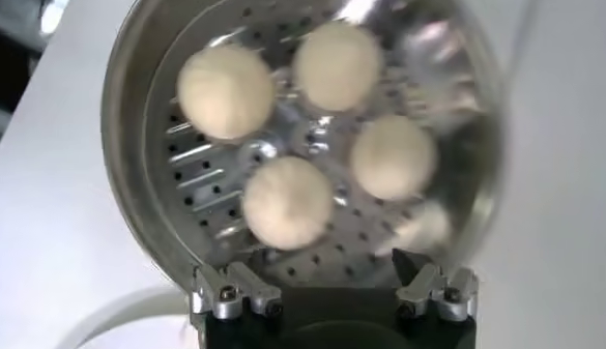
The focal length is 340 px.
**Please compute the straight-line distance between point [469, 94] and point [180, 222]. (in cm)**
My estimate is 26.2 centimeters.

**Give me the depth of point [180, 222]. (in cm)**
Around 28.1 centimeters.

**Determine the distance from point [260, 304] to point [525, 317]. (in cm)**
About 46.4 centimeters, straight-line.

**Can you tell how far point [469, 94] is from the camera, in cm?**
Point [469, 94] sits about 27.8 centimeters away.

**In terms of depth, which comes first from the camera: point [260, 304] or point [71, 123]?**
Closer: point [260, 304]

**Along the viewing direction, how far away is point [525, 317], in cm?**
45.0 centimeters, roughly.

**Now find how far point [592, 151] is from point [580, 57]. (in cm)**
Somewhere around 13.1 centimeters.

